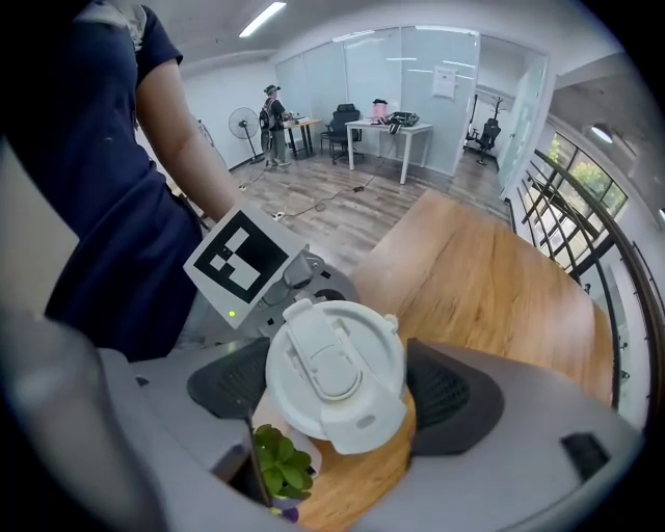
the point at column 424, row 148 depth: 2069 millimeters.
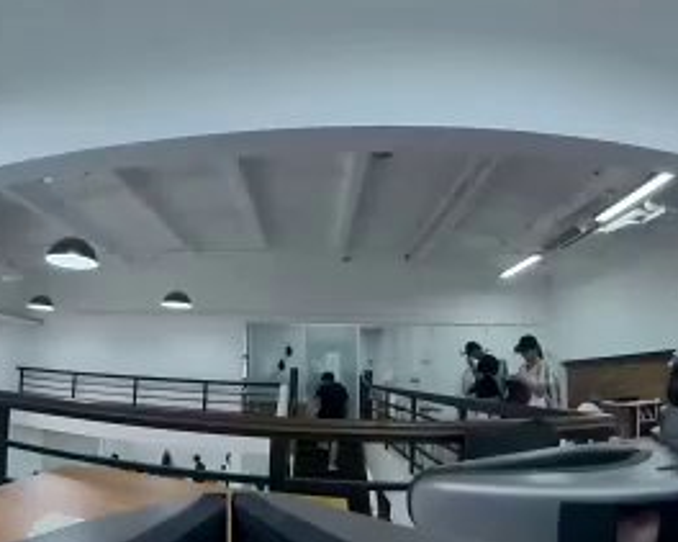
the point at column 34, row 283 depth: 5188 millimeters.
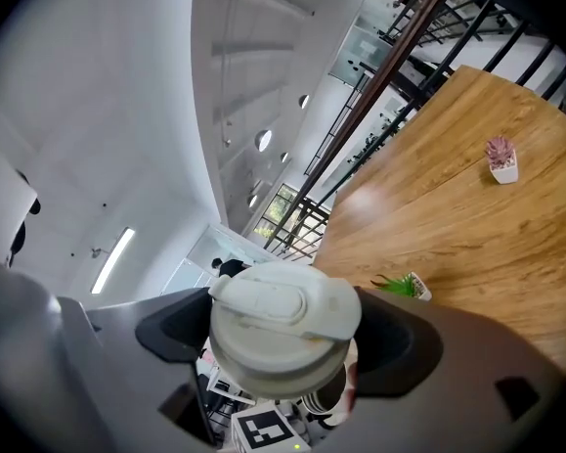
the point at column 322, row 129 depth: 5131 millimeters.
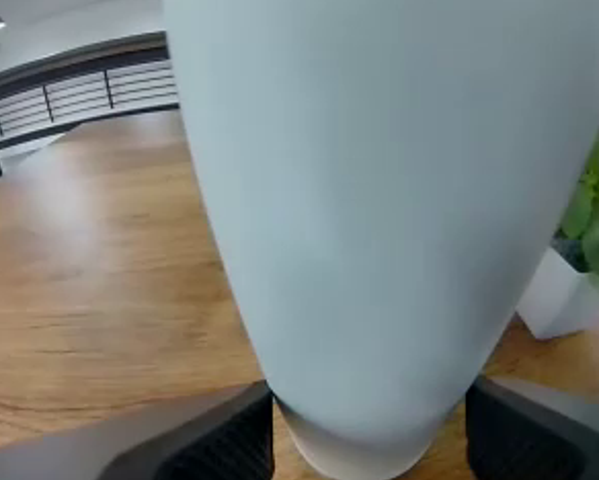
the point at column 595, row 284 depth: 119 millimeters.
